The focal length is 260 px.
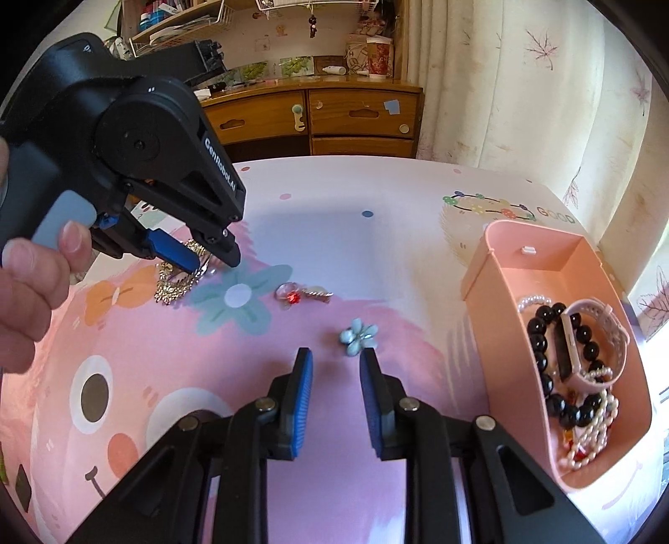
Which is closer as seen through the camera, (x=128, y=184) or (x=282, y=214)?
(x=128, y=184)

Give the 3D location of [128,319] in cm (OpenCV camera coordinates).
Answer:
(-17.4, 2.6, 16.1)

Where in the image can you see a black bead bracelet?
(543,356)

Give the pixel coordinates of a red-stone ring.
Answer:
(289,295)

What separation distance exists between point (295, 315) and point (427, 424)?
0.369 ft

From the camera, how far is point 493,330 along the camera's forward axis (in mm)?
124

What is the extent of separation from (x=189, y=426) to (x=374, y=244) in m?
0.180

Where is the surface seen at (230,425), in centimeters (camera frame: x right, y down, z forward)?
(-3.3, 4.2, 6.6)

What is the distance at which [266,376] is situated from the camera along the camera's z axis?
0.450ft

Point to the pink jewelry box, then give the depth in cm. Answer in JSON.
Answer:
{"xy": [480, 285], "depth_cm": 14.2}

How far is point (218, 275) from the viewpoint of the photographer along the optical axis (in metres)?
0.187

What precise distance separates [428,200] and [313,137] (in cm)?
61.7

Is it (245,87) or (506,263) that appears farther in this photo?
(245,87)

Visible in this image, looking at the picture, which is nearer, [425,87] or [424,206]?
[424,206]

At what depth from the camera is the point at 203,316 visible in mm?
163

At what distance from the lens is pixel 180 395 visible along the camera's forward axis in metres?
0.127

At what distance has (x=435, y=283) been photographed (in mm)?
176

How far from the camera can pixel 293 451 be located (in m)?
0.066

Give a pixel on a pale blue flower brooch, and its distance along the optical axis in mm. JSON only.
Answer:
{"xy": [358, 334], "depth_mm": 147}

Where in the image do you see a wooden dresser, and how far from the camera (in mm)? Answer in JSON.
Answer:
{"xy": [334, 117], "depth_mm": 649}

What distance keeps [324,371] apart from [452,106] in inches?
24.77

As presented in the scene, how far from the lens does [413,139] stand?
2.268ft
